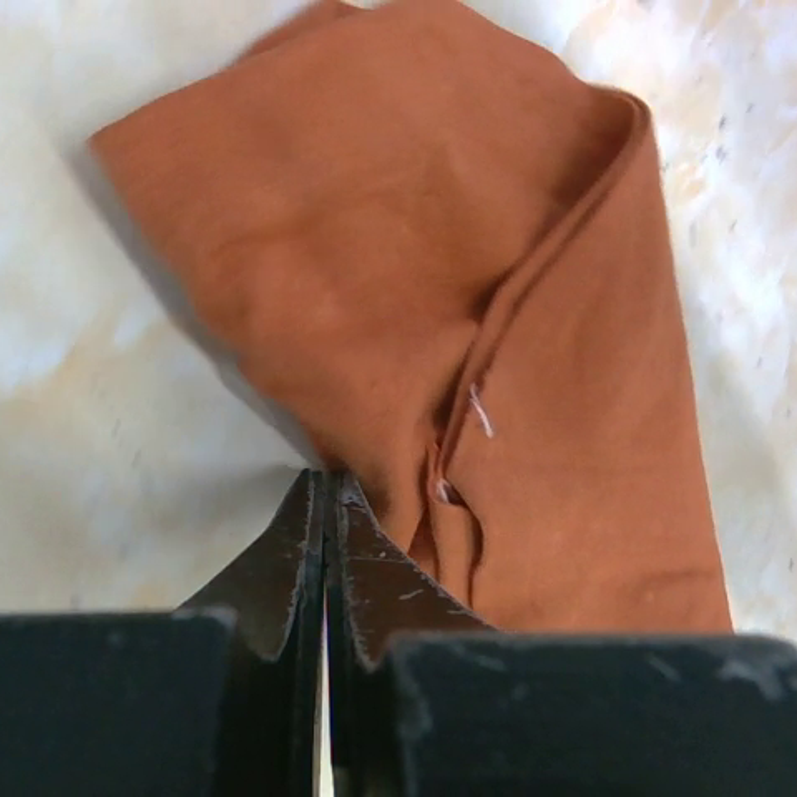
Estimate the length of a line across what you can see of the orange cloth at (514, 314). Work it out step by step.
Real size ≈ 9.5 cm
Edge pixels: (316, 446), (665, 215)
Size in the image = √((665 − 316)² + (446 − 215)²) = 419 px
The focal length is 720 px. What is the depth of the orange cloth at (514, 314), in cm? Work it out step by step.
Depth = focal length × real size / size in the image = 720 × 9.5 / 419 = 16.3 cm
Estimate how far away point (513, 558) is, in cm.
16.0
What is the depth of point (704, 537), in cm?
17.9
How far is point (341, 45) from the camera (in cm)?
14.2
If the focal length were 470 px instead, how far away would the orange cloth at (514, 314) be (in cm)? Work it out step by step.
Depth = focal length × real size / size in the image = 470 × 9.5 / 419 = 10.7 cm
